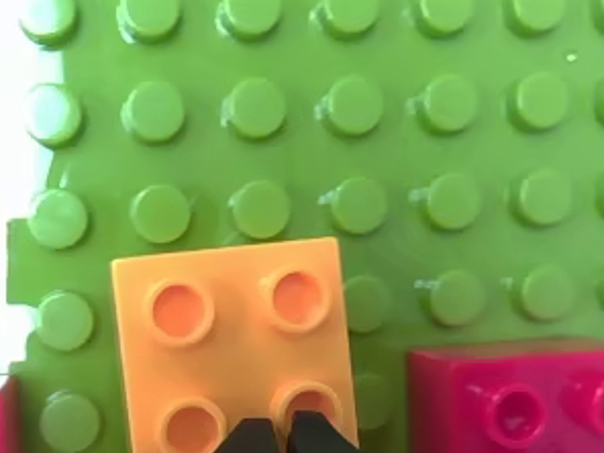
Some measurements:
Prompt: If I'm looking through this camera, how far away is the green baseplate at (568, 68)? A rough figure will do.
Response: 13 centimetres

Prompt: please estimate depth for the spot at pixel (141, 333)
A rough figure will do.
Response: 10 centimetres

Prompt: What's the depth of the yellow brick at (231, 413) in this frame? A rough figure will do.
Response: 11 centimetres

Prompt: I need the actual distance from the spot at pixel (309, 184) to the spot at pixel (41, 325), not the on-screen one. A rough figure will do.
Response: 5 centimetres

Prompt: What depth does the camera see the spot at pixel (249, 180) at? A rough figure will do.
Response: 12 centimetres

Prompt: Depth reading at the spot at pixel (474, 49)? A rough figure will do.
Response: 13 centimetres

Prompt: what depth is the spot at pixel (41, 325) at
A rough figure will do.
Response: 12 centimetres

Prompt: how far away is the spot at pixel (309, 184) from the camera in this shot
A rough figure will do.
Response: 12 centimetres

